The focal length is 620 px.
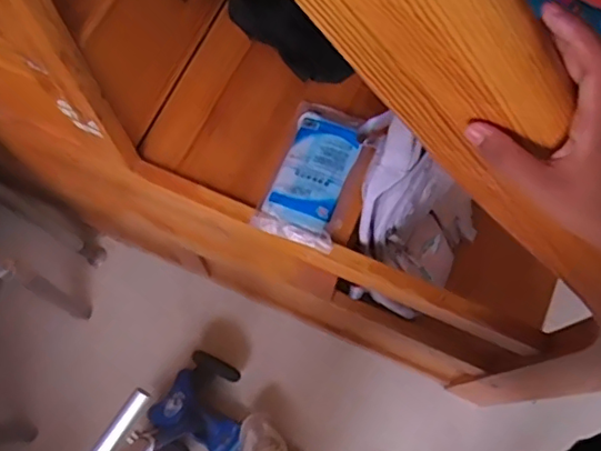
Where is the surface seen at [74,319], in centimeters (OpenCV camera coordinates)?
(-51.5, 21.5, 142.6)

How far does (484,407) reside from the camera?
141.6 centimetres

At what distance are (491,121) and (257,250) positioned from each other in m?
0.70

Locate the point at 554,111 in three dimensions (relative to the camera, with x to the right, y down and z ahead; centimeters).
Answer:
(16.1, -7.2, 38.8)

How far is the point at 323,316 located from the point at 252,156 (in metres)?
0.50

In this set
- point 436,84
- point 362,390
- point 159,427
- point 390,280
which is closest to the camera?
point 436,84

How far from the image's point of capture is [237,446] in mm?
1326

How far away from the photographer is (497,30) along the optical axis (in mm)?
343

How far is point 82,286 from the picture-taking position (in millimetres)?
1429

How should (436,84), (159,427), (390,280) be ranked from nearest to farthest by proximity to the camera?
(436,84) < (390,280) < (159,427)

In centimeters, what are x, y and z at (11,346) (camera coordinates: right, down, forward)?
(-62.3, 26.0, 134.8)

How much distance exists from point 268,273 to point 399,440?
57.5 cm

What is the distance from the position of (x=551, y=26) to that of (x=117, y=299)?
50.98 inches

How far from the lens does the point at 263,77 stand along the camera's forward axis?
1.02 m

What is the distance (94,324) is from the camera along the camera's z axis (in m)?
1.45

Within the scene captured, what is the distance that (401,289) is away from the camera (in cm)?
89.8

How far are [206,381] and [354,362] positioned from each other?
0.36 m

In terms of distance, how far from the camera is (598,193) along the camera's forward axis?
38.3 cm

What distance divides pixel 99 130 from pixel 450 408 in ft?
3.41

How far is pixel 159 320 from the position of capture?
4.972 ft

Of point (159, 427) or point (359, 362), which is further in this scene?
point (359, 362)

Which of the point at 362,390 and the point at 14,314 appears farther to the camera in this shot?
the point at 362,390

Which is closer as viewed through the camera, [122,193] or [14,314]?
[122,193]
